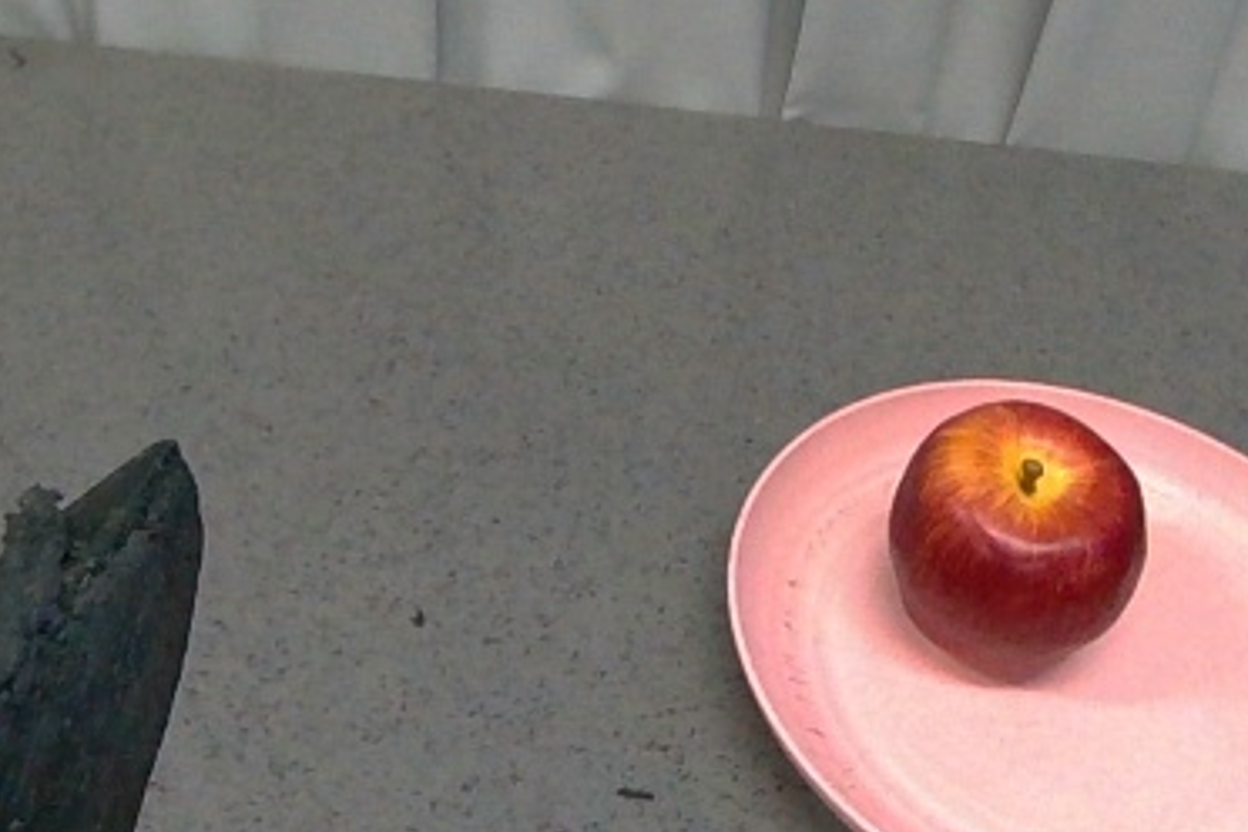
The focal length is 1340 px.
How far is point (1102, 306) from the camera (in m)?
0.625
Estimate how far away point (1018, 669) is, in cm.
42.9
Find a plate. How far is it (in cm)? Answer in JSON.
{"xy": [1165, 806], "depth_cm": 39.9}
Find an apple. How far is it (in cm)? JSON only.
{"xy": [1014, 528], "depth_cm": 40.2}
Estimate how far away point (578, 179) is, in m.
0.692
